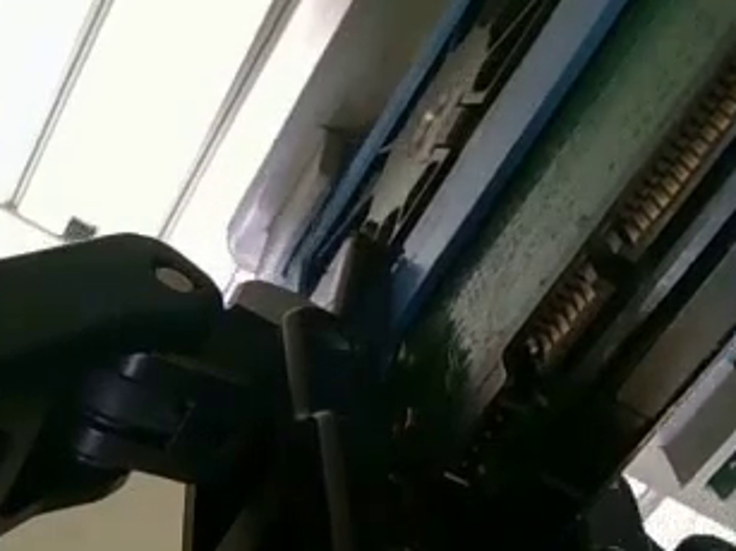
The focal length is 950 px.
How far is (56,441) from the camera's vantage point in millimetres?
100

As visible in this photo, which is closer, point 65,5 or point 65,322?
point 65,322

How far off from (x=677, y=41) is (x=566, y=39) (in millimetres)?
24

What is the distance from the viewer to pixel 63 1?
0.813ft

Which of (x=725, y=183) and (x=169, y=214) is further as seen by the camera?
(x=169, y=214)

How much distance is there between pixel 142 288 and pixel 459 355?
0.039 meters

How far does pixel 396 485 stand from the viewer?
0.094 metres

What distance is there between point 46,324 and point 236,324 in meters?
0.030

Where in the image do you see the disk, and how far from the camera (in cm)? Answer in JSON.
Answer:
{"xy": [626, 188], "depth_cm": 10.3}

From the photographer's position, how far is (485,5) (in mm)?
184

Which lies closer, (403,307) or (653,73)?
(653,73)

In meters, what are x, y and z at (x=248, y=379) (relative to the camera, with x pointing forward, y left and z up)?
(0.110, 0.014, -0.012)

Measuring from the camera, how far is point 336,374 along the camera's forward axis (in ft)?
0.371

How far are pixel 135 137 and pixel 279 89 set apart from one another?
0.042 meters

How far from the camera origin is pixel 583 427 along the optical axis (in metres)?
0.107

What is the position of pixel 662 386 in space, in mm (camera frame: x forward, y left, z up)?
(105, -33, -12)

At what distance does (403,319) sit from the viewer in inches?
5.28

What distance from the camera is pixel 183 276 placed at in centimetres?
11.4
